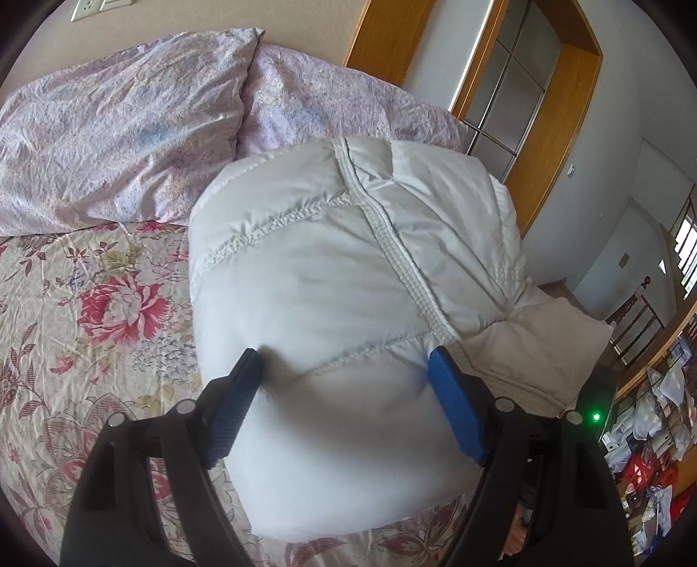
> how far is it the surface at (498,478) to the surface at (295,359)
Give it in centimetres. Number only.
9.4
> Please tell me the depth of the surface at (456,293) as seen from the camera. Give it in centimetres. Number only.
13.5
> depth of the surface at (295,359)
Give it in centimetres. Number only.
11.6
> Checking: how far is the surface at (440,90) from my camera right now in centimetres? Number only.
57.6
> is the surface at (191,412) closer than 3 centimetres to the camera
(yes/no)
No.
